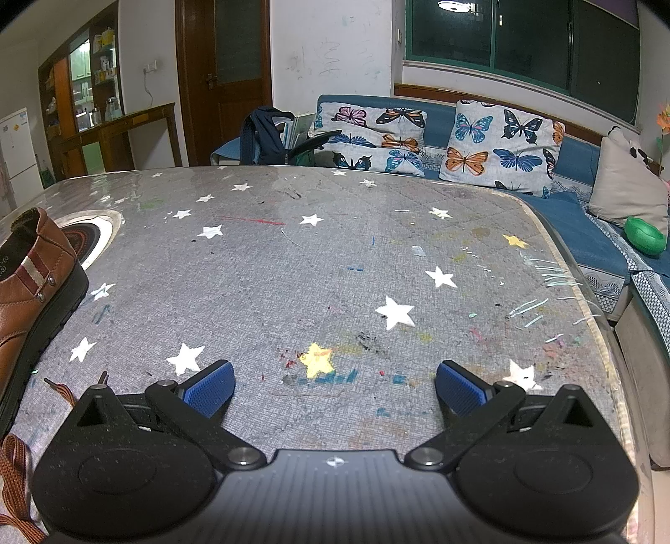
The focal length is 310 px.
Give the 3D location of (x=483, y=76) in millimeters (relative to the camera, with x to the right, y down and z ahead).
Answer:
(1055, -1522, 1627)

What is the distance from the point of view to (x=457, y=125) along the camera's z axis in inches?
51.68

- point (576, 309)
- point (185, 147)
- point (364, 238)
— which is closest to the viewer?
point (576, 309)

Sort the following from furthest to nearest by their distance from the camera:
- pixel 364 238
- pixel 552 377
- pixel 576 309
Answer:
pixel 364 238, pixel 576 309, pixel 552 377

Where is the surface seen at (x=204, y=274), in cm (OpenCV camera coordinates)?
(-9.9, -1.2, 22.2)

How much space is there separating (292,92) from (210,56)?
3.115 feet

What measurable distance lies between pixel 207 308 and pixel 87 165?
12.903ft

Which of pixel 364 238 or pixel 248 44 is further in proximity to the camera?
pixel 248 44

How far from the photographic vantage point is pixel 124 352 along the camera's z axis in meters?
0.16

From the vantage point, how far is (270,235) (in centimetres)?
26.6

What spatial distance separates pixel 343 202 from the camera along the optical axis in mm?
322

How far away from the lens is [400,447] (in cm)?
12.1

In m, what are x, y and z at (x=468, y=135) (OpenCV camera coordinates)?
(0.649, -0.758, 1.280)

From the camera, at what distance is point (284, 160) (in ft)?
3.63

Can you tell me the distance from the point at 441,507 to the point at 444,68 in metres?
2.43

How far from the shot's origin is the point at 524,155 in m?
1.19

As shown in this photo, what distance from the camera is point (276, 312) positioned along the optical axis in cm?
19.0

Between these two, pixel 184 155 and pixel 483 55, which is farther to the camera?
pixel 184 155

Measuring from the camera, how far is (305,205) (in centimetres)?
31.7

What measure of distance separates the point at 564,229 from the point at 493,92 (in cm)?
135.8

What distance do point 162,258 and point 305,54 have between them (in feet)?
6.16

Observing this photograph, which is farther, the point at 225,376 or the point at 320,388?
the point at 320,388

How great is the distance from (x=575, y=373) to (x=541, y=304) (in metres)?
0.07
